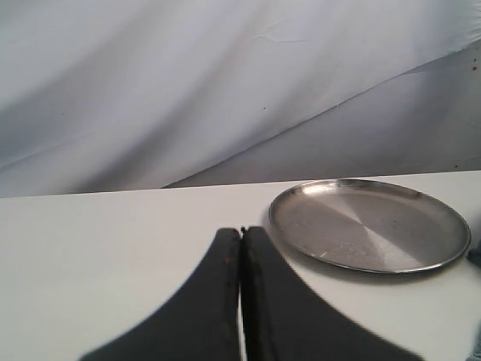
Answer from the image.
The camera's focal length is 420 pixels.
Query: Do I correct left or right to get aligned with the round silver plate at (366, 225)?
Result: Right
Query: how much further forward from fingertips to the round silver plate
[mm]
Result: 291 mm
